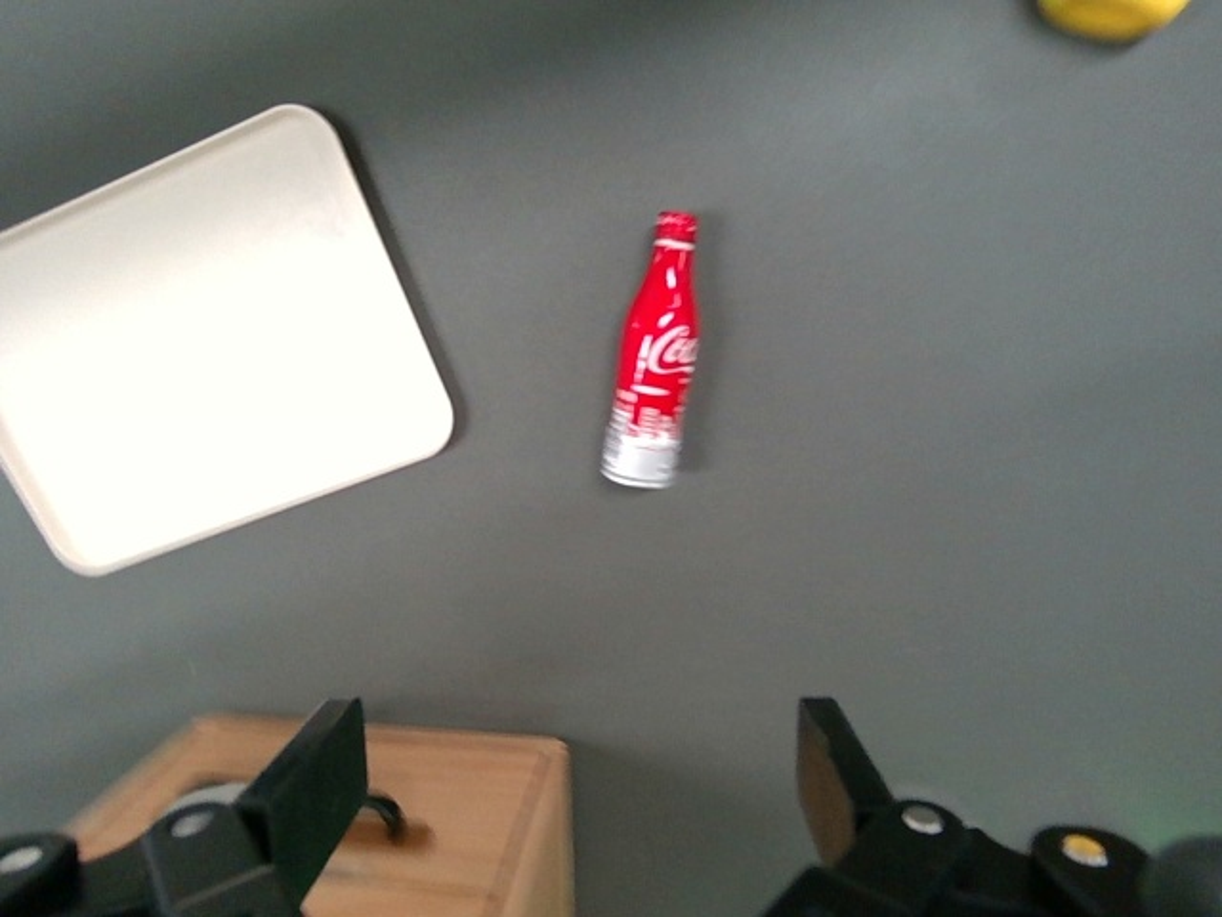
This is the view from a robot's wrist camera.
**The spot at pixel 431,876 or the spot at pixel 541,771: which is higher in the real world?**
The spot at pixel 431,876.

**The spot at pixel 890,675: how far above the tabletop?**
0.0 cm.

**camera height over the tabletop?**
53.8 cm.

